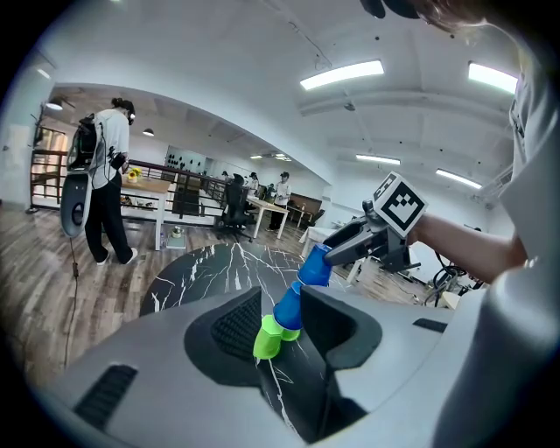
Query: Estimate the distance between the camera and pixel column 360, row 284. I need it in m.
Result: About 2.14 meters.
Query: Tell me the distance from the viewpoint to pixel column 233, row 214. I need it in m.
Result: Around 2.08 meters.
Query: Let me know the depth of pixel column 388, row 182. I need it in m.
Result: I'd say 0.17 meters.
Query: Tell me how far it is between pixel column 400, row 230 and pixel column 360, row 284. I need it in m.
Result: Estimated: 2.64 meters.
Query: Can you tell how far pixel column 285, row 161 is from the camera in m?
Result: Around 5.24 meters.
Query: Tell me if pixel column 400, row 230 is beyond 0.1 meters from the camera.
Result: yes
Query: Does pixel column 206, row 213 appear deeper in the image than pixel column 196, row 127?
Result: no
